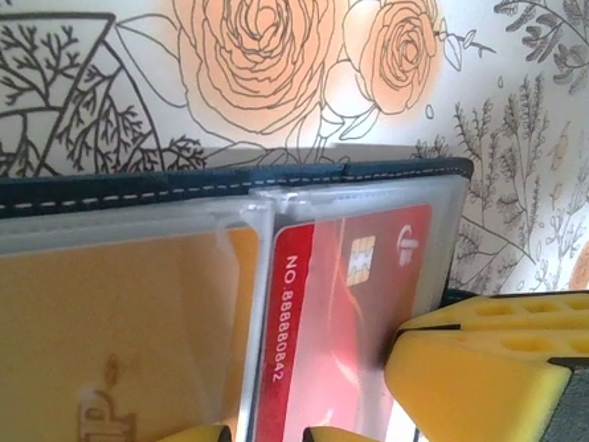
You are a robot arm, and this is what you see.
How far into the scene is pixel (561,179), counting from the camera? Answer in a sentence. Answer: The camera is 222 millimetres from pixel (561,179).
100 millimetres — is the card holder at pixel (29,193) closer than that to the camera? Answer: yes
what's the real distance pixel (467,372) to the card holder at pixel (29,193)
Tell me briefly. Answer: Close to 92 millimetres.
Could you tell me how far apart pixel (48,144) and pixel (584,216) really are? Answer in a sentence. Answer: It comes to 257 millimetres.
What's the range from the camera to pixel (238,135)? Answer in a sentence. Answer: Pixel (238,135) sits about 93 millimetres away.
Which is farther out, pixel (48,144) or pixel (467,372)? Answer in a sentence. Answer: Pixel (467,372) sits farther back.
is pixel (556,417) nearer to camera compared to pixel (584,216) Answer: yes
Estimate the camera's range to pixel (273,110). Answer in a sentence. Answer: The camera is 97 millimetres from pixel (273,110).
